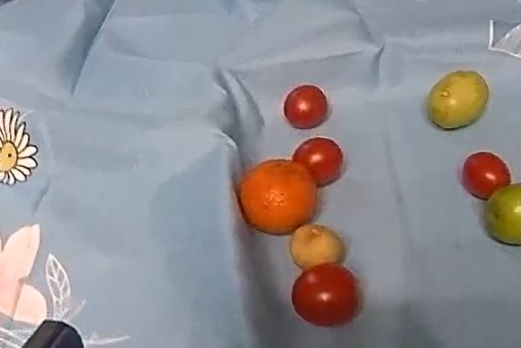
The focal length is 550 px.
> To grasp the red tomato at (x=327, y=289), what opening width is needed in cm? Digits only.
3.1
